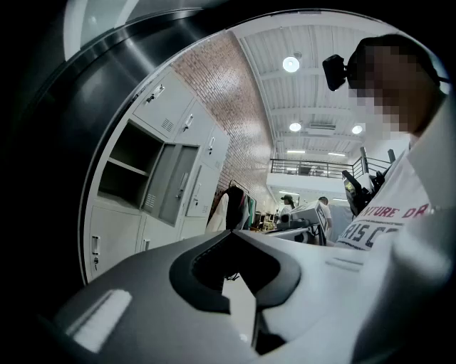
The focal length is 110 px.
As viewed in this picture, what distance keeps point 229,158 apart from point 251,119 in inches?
71.40

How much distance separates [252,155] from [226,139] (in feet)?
7.169

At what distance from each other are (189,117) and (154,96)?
29.6 cm

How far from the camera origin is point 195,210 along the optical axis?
2.804ft

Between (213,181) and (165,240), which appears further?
(213,181)

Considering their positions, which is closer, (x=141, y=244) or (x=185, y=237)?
(x=141, y=244)

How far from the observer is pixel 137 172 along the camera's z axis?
1.668 feet

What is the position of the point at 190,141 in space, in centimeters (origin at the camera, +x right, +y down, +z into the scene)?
(-28.2, -29.2, 75.4)

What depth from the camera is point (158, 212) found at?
0.467 m

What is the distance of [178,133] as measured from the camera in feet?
2.149

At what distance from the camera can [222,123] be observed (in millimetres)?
1769

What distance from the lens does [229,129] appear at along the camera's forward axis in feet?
6.581

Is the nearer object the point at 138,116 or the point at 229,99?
the point at 138,116

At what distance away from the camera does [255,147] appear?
3.428m

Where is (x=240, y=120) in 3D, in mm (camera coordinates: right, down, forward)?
(287, -1433, 2342)

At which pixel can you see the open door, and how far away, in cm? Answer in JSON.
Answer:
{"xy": [171, 180], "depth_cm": 51.5}

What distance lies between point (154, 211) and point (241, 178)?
2261 millimetres

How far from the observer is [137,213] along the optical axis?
47.2 cm
